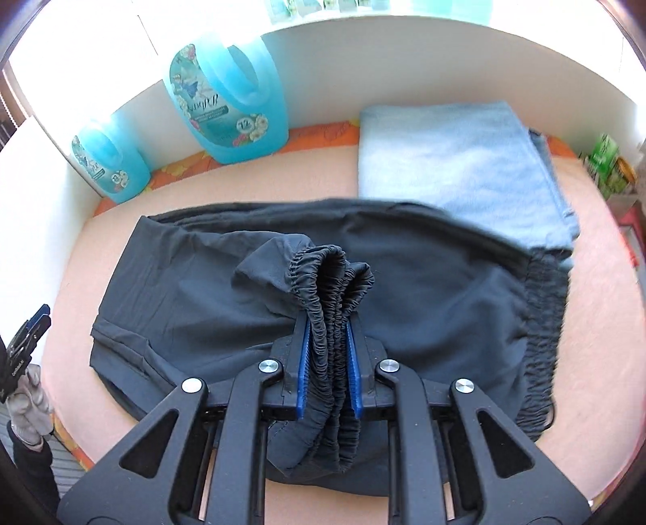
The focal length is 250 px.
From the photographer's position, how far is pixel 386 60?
0.266 m

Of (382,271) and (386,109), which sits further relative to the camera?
(386,109)

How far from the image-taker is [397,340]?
16.1 centimetres

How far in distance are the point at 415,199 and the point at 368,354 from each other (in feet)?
0.602

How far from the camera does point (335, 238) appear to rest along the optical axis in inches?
8.36

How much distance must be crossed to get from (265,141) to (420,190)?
24.1cm

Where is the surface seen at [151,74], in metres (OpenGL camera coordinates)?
(-0.289, 0.306, -0.258)

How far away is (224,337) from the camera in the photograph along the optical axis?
17.2 cm

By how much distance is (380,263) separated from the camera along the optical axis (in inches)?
7.59

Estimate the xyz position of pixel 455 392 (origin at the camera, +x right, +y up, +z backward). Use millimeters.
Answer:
(41, -42, -61)

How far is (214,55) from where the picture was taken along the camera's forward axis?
219 mm

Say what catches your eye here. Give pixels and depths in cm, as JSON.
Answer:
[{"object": "folded light blue cloth", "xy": [456, 161], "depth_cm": 23.4}, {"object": "gathered elastic waistband", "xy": [335, 274], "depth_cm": 11.3}, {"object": "pants", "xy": [194, 290], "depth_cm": 19.8}]

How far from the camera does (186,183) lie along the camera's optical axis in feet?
1.224

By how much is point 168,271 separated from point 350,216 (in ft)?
0.618

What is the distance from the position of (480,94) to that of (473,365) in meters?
0.389

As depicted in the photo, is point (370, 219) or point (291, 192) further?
point (291, 192)

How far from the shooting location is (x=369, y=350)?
0.084m

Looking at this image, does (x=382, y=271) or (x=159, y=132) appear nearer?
(x=382, y=271)
